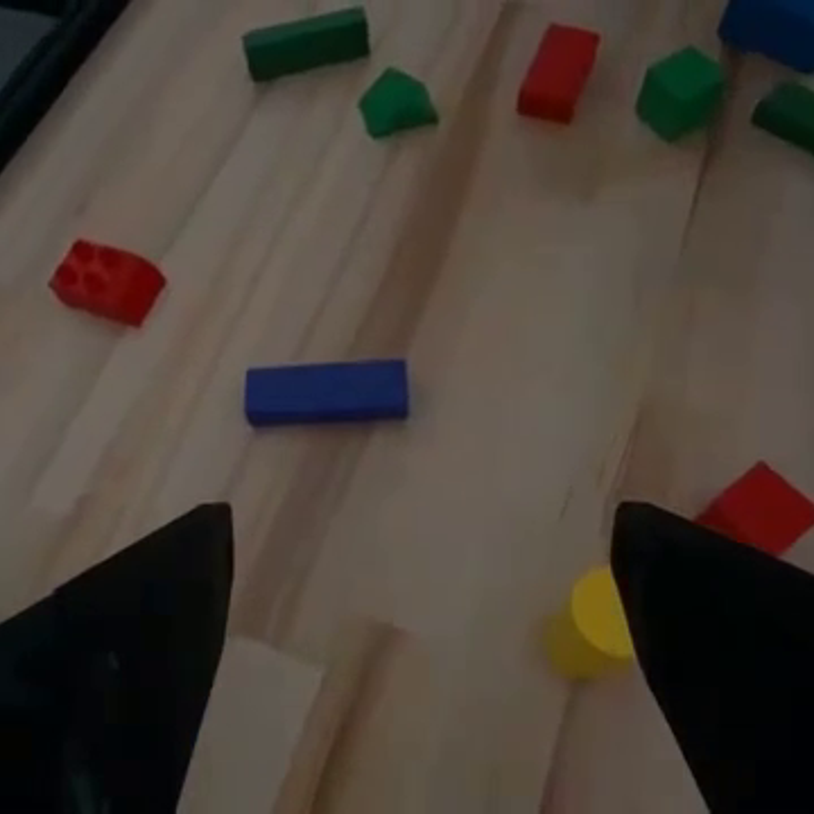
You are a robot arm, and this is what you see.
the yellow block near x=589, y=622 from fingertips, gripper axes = right: 2.5 inches, down: 3.6 inches, forward: 4.2 inches
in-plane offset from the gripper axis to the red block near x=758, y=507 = right: 5.5 inches, down: 2.9 inches
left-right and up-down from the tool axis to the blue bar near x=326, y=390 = left: 1.1 inches, down: 1.9 inches
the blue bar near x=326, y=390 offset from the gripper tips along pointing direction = 8.7 inches
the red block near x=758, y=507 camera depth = 10.9 inches
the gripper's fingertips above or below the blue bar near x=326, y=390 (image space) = below
